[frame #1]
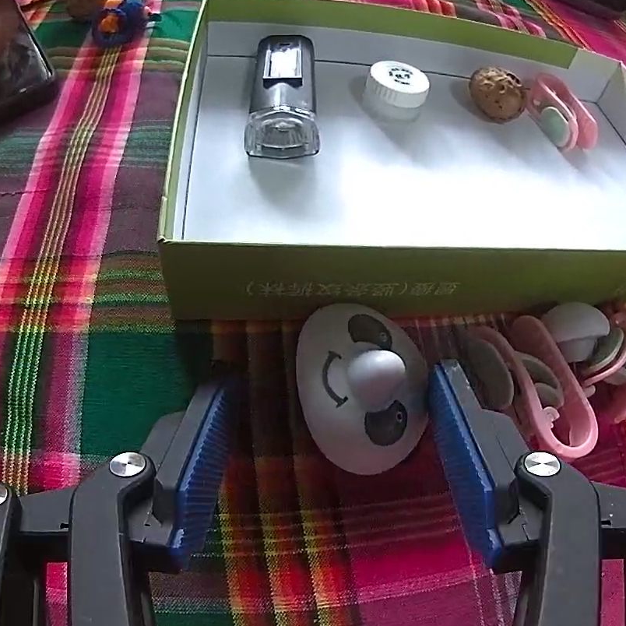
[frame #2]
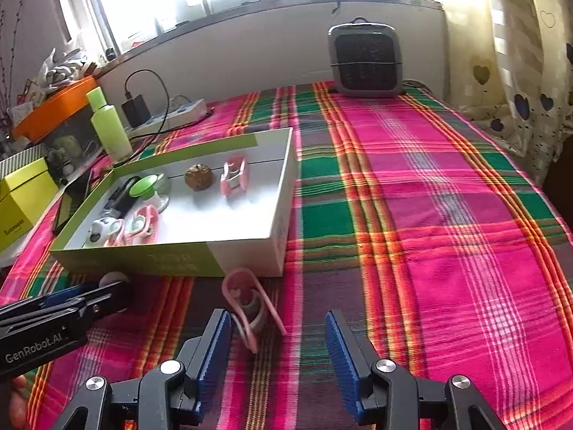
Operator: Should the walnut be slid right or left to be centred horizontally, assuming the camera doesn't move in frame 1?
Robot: Left
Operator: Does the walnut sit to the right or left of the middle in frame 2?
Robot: Left
